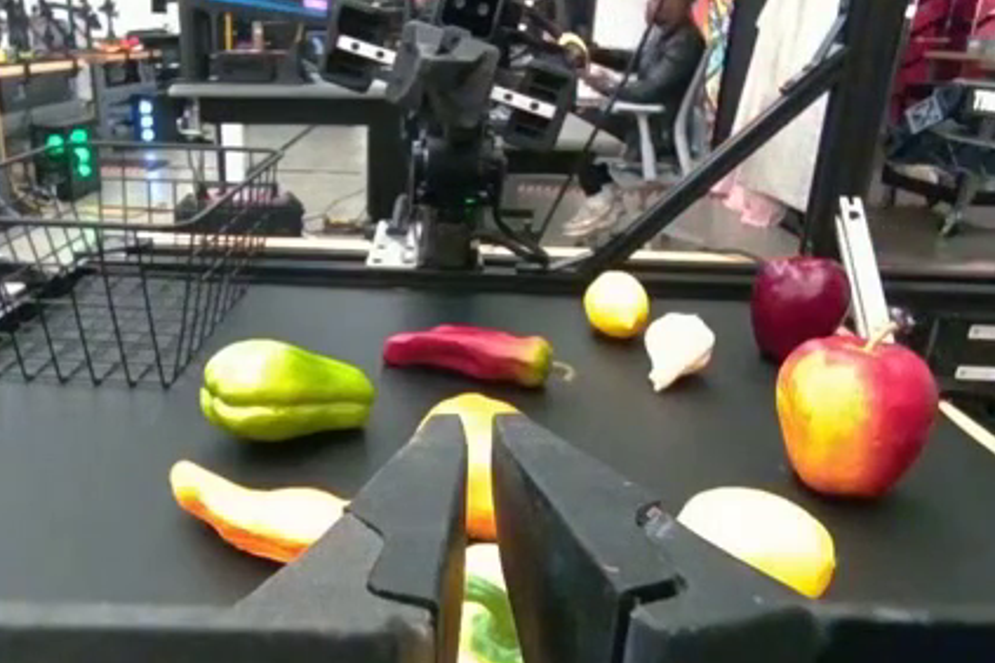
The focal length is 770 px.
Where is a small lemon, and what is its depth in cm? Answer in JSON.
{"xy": [615, 297], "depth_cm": 62.9}
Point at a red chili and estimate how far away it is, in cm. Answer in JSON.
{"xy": [492, 356], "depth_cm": 54.0}
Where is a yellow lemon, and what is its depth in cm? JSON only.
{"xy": [744, 520], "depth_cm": 32.3}
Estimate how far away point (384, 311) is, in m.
0.685
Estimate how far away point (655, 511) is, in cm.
7.5
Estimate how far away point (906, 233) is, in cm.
449.0
